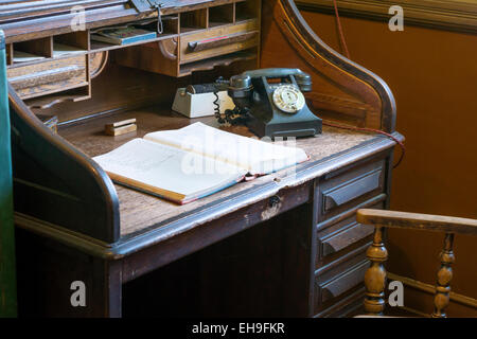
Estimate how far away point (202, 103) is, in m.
3.273
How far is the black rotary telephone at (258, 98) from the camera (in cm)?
316.8
